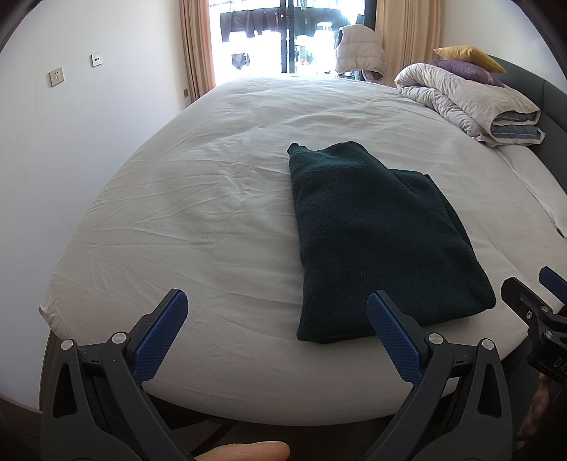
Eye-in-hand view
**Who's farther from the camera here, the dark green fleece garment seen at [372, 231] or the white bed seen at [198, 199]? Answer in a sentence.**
The white bed, it's more distant.

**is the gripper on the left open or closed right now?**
it's open, with its two blue-padded fingers spread apart.

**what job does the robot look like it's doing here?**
it looks like it's folding or laying out a piece of clothing.

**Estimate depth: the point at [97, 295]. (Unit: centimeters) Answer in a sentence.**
The camera is 15.9 cm from the point at [97, 295].

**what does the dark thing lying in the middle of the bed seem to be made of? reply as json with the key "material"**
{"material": "fabric"}

